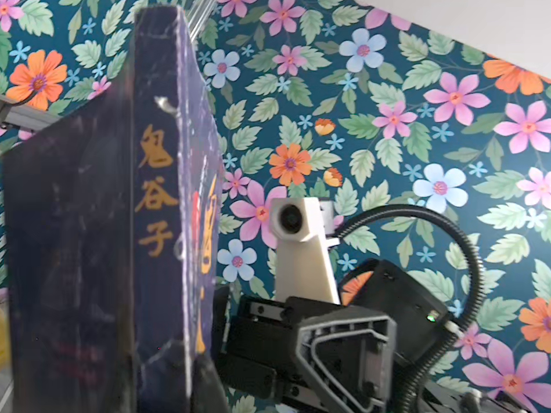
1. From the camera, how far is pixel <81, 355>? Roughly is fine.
Roughly 4in.
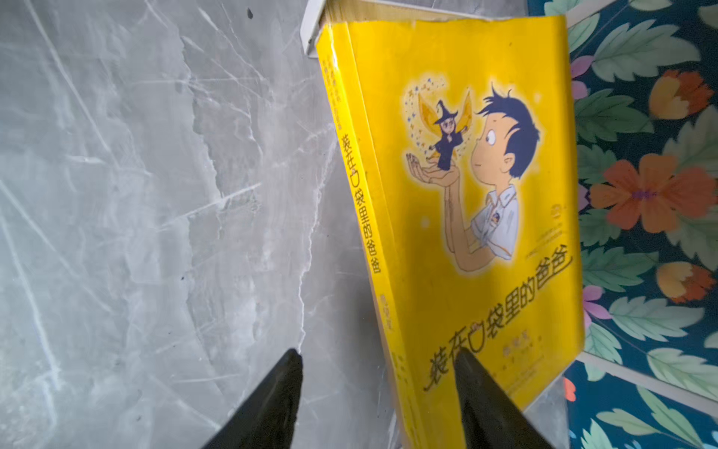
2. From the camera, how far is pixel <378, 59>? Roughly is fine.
Roughly 4in.
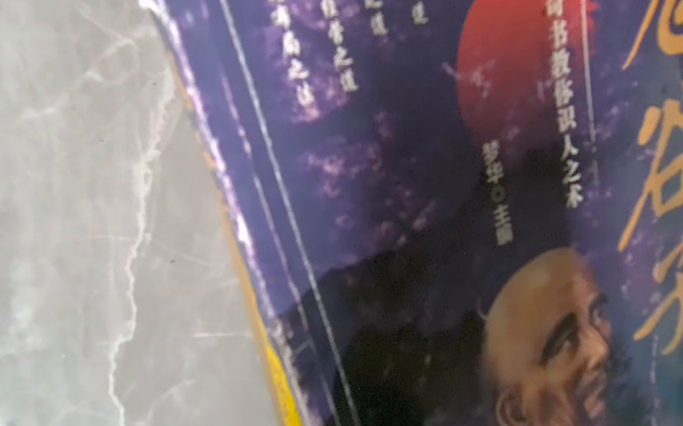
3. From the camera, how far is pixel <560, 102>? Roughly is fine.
Roughly 4in.
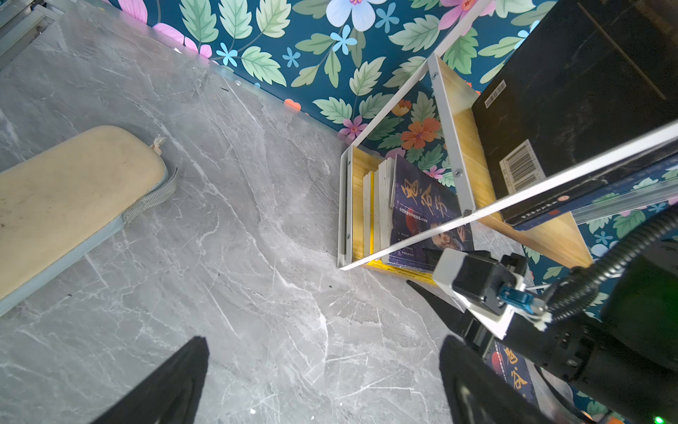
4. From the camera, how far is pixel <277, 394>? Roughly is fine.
Roughly 10in.
